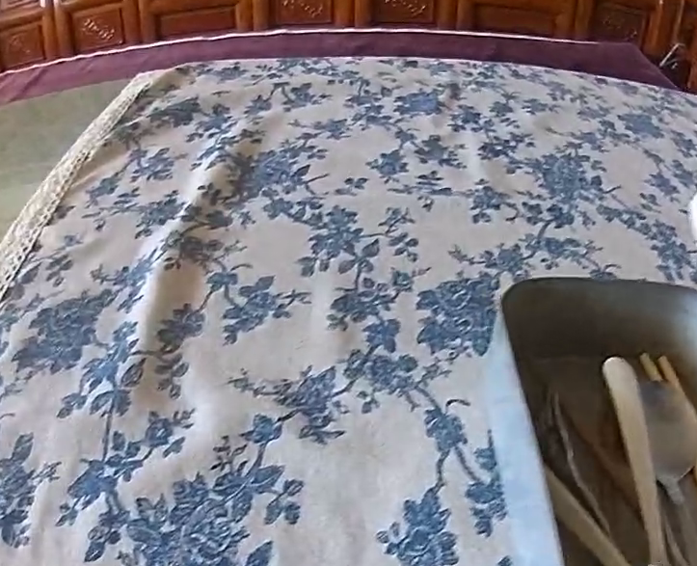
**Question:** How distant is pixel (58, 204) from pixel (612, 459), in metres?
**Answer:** 0.434m

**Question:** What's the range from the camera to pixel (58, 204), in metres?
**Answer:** 0.442m

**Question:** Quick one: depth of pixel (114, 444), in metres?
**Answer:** 0.261m

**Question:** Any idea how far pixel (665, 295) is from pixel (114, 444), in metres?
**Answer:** 0.278m

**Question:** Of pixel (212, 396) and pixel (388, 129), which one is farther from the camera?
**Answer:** pixel (388, 129)

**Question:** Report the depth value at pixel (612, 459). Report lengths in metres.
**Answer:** 0.234m

